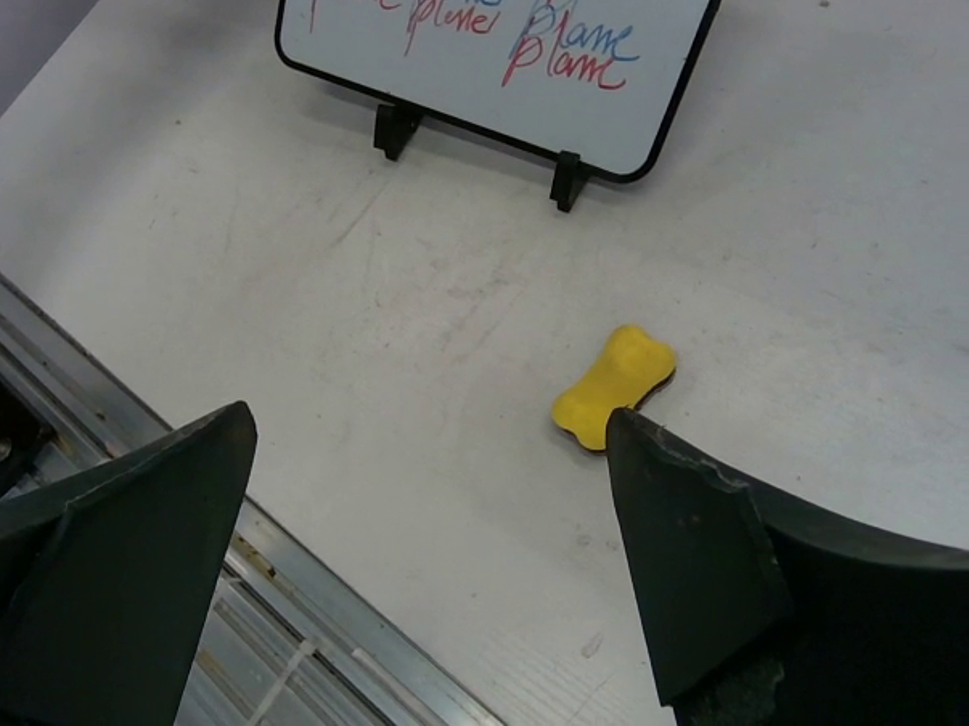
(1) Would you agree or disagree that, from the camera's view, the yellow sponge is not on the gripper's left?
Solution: agree
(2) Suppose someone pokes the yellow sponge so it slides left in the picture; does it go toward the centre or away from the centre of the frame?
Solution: toward the centre
